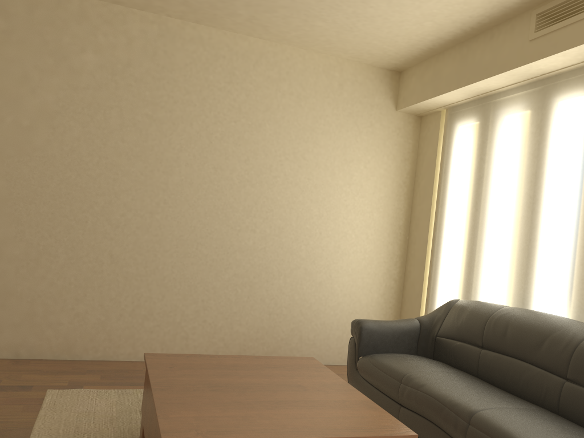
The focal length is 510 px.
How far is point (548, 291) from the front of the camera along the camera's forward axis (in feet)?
11.4

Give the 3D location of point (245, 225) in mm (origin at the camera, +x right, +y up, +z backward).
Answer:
(-429, -61, -4668)

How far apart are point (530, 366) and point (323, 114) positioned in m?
2.90

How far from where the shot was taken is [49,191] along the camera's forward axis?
4.12 meters

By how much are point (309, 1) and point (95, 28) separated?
5.97 feet

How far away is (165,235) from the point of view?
4.43 metres

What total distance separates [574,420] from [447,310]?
4.50 ft

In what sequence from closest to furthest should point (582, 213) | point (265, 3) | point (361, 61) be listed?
point (582, 213) → point (265, 3) → point (361, 61)

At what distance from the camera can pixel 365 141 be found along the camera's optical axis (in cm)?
506

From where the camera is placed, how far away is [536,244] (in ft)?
11.9

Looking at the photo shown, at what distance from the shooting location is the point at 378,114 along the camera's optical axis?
16.7 feet

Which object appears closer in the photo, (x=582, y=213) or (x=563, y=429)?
(x=563, y=429)

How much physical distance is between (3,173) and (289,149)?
241 cm

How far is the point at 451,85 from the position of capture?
4328 mm

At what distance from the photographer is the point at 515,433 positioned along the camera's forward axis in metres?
2.35

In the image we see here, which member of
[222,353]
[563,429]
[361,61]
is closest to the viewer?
[563,429]

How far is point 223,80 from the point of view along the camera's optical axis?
15.0 ft

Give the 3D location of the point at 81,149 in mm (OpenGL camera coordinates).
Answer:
(-1744, 575, -4198)

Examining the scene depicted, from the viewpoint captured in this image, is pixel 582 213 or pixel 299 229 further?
pixel 299 229

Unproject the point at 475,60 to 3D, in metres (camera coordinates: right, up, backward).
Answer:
(1.47, 1.27, -4.05)

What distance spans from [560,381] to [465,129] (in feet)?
7.96

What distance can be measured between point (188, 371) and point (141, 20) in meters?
3.12

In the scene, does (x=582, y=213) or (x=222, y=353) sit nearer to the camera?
(x=582, y=213)
